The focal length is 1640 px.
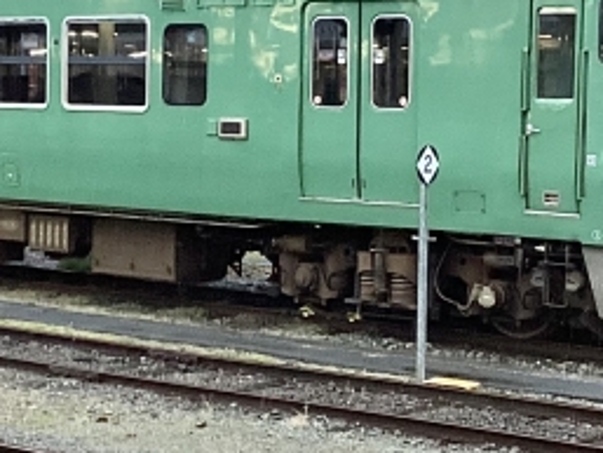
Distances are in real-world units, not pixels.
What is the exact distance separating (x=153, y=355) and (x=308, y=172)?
91.8 inches

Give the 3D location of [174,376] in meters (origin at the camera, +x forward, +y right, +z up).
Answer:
(12.01, -0.92, -1.09)

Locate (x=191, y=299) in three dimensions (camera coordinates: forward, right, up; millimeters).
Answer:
(16360, -1097, -725)

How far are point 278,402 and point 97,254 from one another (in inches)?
229

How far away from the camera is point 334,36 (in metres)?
13.8

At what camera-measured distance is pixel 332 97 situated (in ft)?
45.4

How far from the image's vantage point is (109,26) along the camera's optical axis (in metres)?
15.1

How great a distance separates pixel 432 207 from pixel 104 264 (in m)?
4.16

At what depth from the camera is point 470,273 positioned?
13626 mm

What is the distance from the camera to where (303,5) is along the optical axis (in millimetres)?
13931

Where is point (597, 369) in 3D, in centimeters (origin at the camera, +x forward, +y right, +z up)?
(1290, 223, -108)

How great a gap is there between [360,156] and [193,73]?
1.91 metres

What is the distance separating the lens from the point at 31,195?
1583 centimetres

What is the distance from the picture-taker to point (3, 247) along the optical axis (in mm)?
17174

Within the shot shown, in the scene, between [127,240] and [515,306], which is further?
[127,240]

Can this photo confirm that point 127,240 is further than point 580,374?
Yes

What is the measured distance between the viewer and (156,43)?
1484cm

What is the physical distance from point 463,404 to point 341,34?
3854 millimetres

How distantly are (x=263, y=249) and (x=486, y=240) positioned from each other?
256 centimetres

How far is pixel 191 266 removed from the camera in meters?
15.7

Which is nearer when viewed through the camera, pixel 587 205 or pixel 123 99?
pixel 587 205
